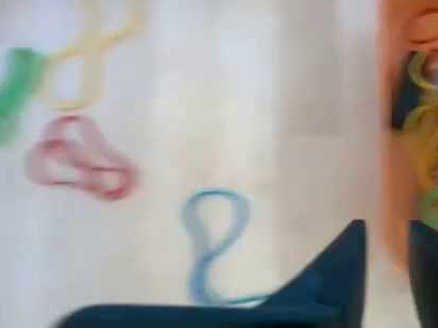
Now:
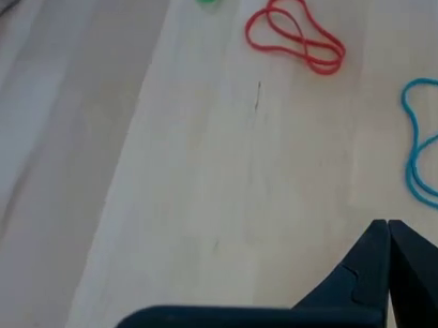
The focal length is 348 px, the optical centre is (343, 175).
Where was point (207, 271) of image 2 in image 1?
out of view
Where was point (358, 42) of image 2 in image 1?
[143, 159]
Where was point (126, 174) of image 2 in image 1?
out of view
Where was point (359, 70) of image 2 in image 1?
[145, 190]
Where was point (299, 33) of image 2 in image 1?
[87, 160]
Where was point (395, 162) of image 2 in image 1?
[182, 278]
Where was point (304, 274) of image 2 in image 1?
out of view
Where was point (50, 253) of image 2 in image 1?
out of view
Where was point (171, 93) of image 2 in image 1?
out of view
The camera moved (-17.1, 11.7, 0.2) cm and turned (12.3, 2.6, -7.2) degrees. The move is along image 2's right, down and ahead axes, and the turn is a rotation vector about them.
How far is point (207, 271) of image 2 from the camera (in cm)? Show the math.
Same point in image 1: out of view, so can't triangulate
Depth by eye: about 19.1 cm
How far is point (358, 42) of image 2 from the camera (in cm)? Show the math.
Same point in image 1: (143, 159)
Lens distortion: small
Without the rotation = (143, 159) rotated by (-12.3, -2.6, 7.2) degrees = (119, 208)
Disparity in x = 119 - 358 = -239 px
Pixels from centre = 119 - 343 = -224 px
Depth = (focal length * move right - pixels from centre * move ahead) / disparity = (348 * (-17.1) - (-224) * 0.2) / (-239) = (-5950.8 - (-44.8)) / (-239) = -5906 / (-239) = 24.7 cm
